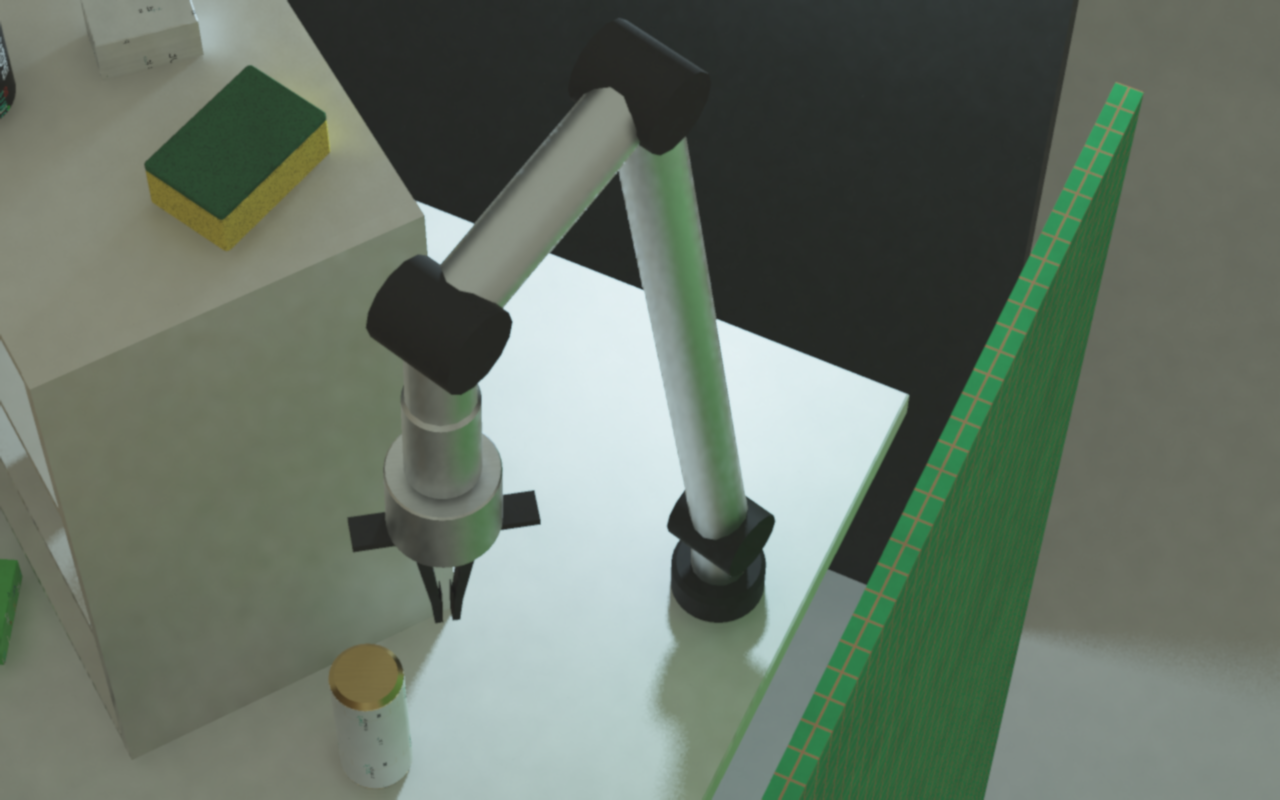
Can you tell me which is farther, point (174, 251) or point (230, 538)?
point (230, 538)

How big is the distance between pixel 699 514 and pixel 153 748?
44.1 centimetres

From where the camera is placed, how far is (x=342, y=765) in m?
2.413

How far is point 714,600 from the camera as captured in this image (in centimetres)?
246.2

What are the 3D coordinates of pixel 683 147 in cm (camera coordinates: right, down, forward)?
(2.5, -14.6, 190.5)

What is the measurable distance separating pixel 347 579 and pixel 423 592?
9.1cm

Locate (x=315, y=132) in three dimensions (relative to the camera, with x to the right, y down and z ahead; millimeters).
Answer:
(-203, -167, 2059)

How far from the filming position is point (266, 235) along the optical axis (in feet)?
6.750

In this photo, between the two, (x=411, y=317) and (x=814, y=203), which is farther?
(x=814, y=203)

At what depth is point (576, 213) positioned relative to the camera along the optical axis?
182.8 centimetres

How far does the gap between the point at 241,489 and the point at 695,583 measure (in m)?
0.411

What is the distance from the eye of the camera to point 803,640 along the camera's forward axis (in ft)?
11.170

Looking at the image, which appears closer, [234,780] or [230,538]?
[230,538]

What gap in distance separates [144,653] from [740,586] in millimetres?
452

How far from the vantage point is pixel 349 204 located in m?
2.071

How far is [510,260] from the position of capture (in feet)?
5.925

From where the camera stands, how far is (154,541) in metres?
2.203

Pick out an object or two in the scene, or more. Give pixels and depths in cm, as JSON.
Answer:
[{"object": "can", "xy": [371, 715], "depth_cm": 231.0}]
